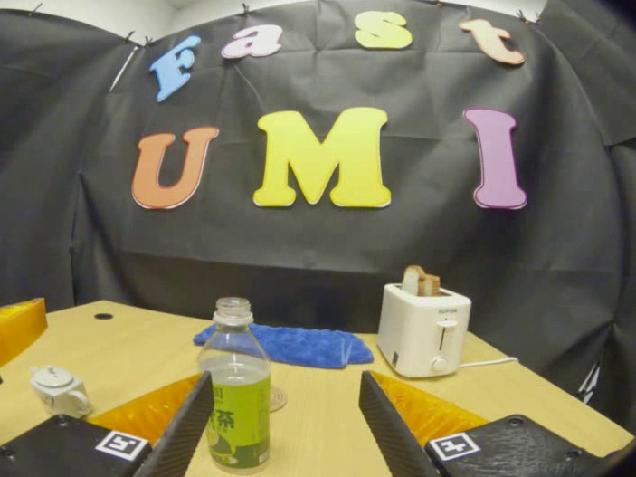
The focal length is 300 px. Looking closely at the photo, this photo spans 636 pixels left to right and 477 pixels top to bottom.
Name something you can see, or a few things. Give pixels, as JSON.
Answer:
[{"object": "clear uncapped green-labelled water bottle", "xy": [235, 386]}]

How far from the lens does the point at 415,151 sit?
67.7 centimetres

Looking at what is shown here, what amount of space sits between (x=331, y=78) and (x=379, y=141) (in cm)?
29.1

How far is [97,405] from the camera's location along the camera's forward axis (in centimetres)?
24.7

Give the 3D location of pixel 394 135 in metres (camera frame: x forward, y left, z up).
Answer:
(0.693, -0.205, 0.304)

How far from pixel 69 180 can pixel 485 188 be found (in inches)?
55.27

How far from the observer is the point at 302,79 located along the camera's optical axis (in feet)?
2.499

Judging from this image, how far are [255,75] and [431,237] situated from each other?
772 mm

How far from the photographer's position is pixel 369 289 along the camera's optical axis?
2.224ft

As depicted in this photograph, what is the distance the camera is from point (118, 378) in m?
0.339

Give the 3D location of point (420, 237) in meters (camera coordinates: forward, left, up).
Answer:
(0.658, -0.244, 0.004)

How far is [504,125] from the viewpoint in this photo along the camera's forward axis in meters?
0.599

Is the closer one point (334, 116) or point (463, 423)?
point (463, 423)

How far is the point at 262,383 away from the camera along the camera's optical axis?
194 mm

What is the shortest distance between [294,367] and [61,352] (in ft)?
1.613

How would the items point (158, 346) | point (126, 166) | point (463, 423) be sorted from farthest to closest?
point (126, 166) > point (158, 346) > point (463, 423)

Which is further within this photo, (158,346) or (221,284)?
(221,284)

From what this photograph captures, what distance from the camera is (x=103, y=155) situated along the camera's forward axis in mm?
858
